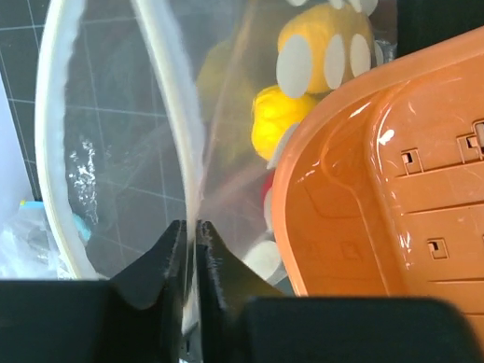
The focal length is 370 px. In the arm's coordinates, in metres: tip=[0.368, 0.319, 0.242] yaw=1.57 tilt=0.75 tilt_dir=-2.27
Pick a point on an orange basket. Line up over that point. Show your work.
Orange basket: at (383, 188)
Spot straight below the gripper: (337, 123)
Error right in the image: about 0.046 m
Error up in the image: about -0.045 m
Image right, in the arm's axes = (cos(yaw), sin(yaw)) = (cos(1.57), sin(1.57)) = (0.001, 1.000)
Image up, in the arm's axes = (-sin(yaw), cos(yaw)) = (-1.000, 0.001)
Move = error right * image right + error up * image up = 0.046 * (0.001, 1.000) + (-0.045) * (-1.000, 0.001) = (0.045, 0.046) m
Goal = tip + move = (0.368, 0.319) + (0.045, 0.046) = (0.413, 0.365) m
Distance to move = sqrt(0.045^2 + 0.046^2) = 0.064 m
Lined up to begin with (within 0.02 m)? 0.064 >= 0.02, so no
